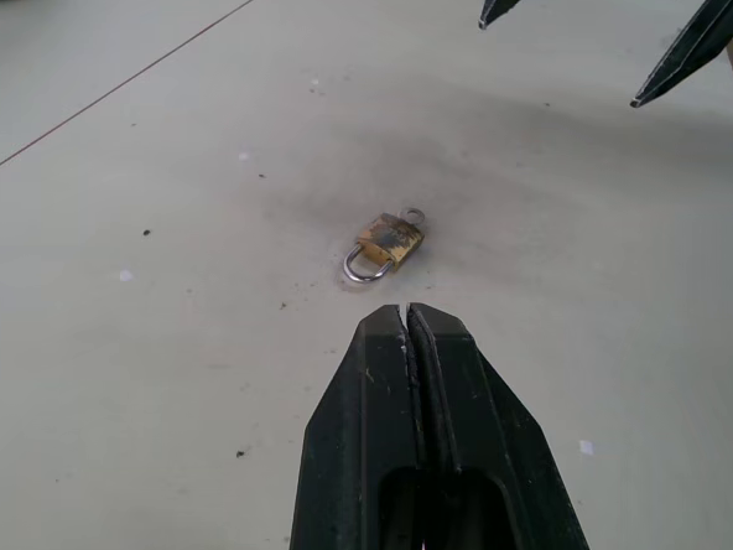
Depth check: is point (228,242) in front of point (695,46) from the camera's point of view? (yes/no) No
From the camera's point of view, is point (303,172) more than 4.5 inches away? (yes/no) Yes
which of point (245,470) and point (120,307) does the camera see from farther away Point (120,307)
